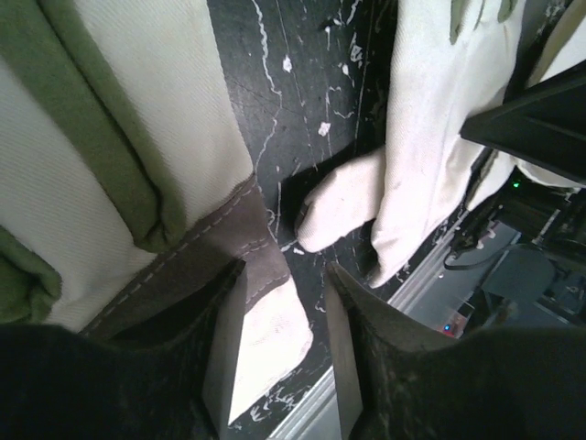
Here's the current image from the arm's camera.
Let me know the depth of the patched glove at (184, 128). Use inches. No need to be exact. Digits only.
4
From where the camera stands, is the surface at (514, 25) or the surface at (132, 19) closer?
surface at (132, 19)
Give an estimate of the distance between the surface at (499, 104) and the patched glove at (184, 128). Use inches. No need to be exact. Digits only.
9
